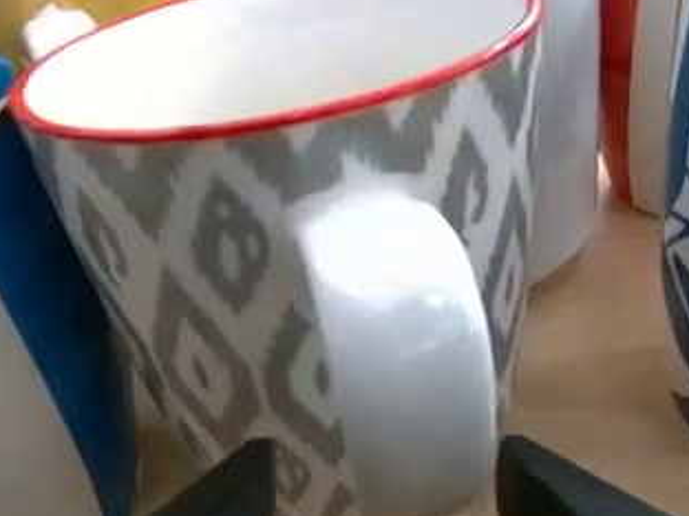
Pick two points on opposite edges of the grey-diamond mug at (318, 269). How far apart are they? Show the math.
Actual size: about 6.8 cm
Opposite edges: (91, 269), (524, 269)
Apparent size = 524 - 91 = 433 px
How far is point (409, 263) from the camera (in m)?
0.09
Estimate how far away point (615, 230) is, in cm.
24.9
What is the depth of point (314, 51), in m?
0.15
